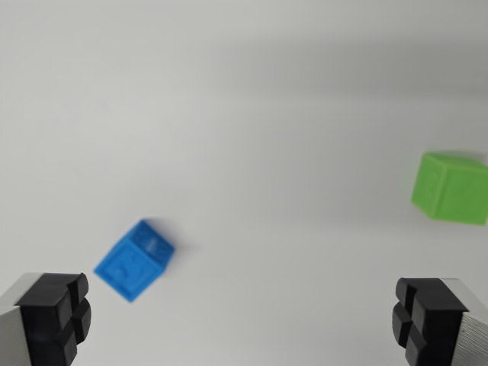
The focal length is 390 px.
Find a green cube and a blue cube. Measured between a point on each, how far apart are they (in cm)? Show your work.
Green cube: pixel (451, 187), depth ≈ 37.0 cm
Blue cube: pixel (134, 260), depth ≈ 40.4 cm
Difference across the image ≈ 32.1 cm
Depth difference = 40.4 − 37.0 = 3.4 cm
Straight-line distance = √(difference across the image² + depth difference²) = √(32.1² + 3.4²) = 32.3 cm
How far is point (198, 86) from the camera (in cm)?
40.2
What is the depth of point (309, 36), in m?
0.386
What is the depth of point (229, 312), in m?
0.474
